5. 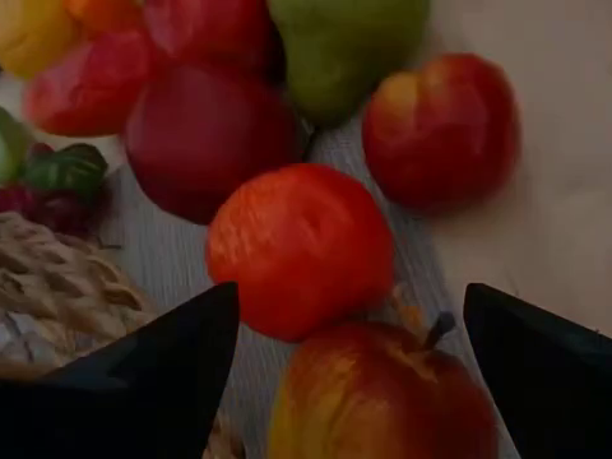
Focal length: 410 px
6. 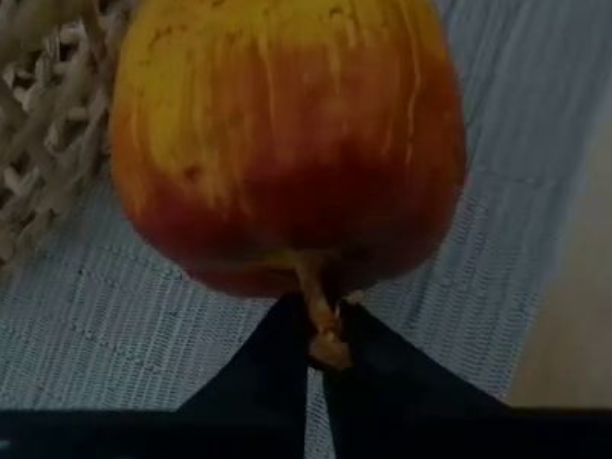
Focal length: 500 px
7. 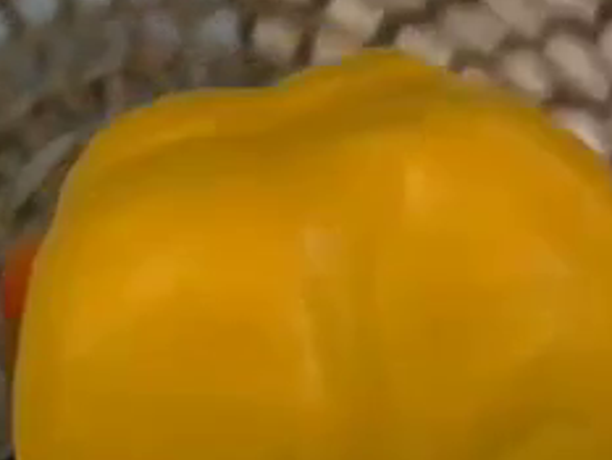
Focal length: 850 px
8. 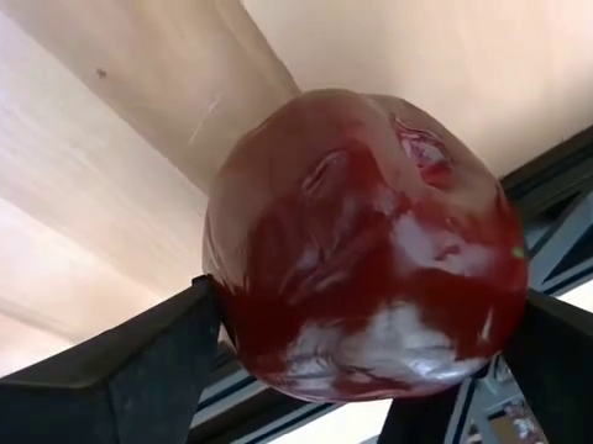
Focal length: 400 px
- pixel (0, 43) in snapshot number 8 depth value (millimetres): 100
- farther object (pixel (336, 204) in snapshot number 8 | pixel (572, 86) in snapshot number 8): pixel (572, 86) in snapshot number 8
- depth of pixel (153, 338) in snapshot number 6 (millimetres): 156
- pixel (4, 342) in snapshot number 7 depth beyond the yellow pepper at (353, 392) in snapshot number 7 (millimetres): 166
